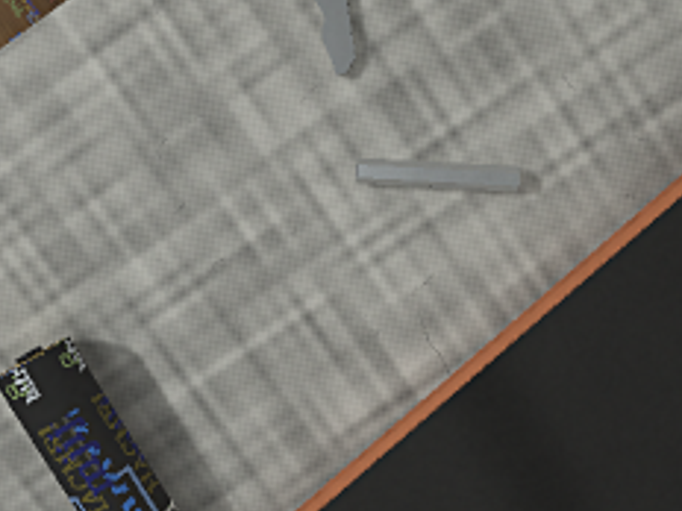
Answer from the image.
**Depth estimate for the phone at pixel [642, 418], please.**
Its depth is about 20.9 centimeters.

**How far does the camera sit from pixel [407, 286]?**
That's 21.7 centimeters.

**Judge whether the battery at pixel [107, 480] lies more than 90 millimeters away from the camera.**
Yep.

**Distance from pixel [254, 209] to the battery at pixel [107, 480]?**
Roughly 6.7 centimeters.

